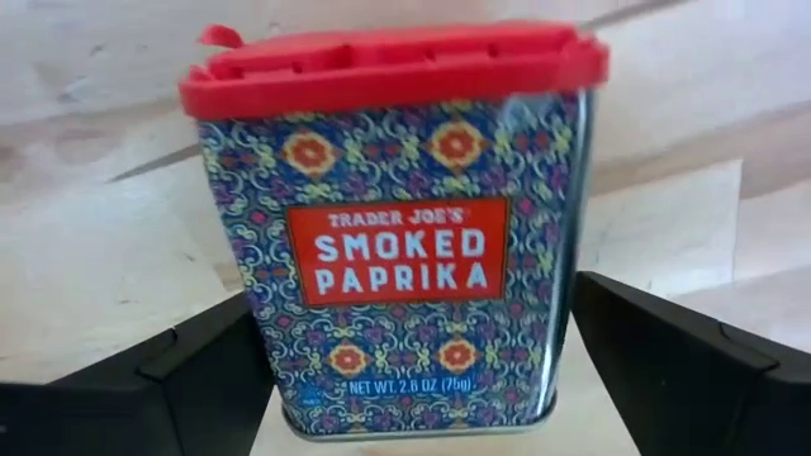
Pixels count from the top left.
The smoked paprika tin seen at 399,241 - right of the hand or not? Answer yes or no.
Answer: No.
